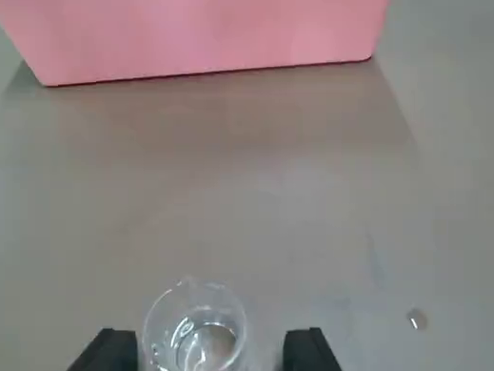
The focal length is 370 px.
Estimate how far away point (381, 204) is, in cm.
22.2
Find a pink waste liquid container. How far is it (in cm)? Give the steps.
Location: (73, 35)
Edge pixels: (10, 38), (377, 38)
Apparent size = 377 - 10 = 367 px
True size ≈ 29.5 cm
Distance = focal length · true size / apparent size = 370 · 29.5 / 367 = 29.7 cm
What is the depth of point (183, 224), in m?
0.23
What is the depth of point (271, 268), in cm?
20.2
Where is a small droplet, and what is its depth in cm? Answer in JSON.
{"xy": [416, 317], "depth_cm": 17.9}
